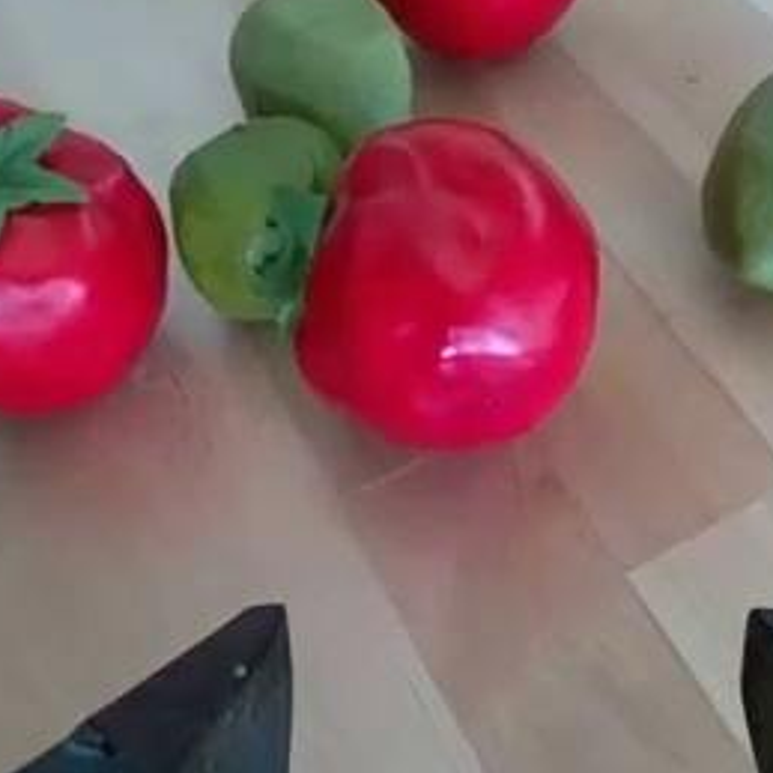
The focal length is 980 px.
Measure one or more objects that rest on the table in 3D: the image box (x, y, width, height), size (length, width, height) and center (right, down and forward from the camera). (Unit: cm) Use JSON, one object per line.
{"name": "red tomato", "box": [295, 119, 305, 329], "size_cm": [5.5, 5.4, 6.1], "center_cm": [1.6, -1.1, 21.2]}

